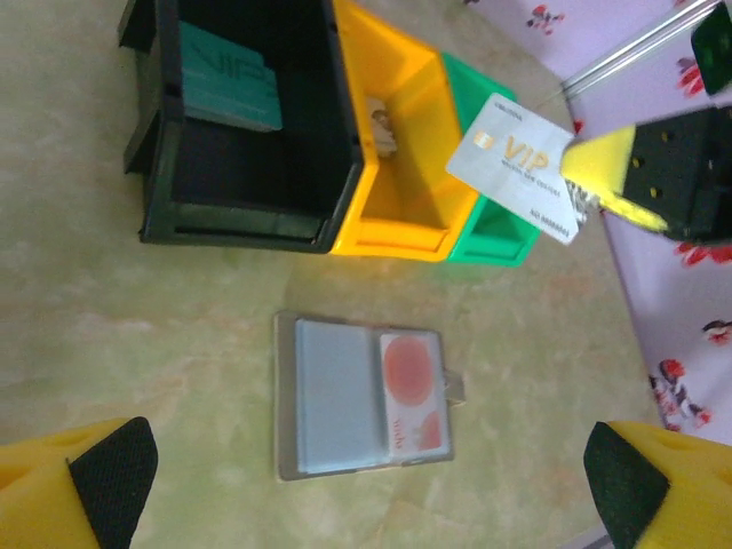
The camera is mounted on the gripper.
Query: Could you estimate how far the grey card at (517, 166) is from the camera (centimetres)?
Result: 26
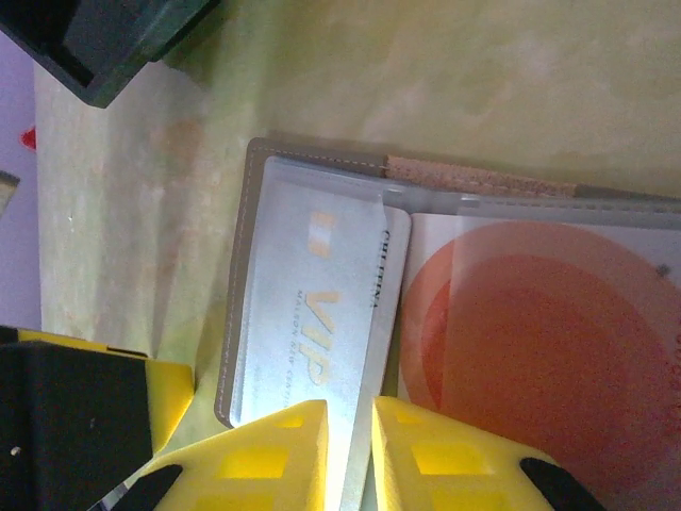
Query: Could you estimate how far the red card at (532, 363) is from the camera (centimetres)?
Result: 8
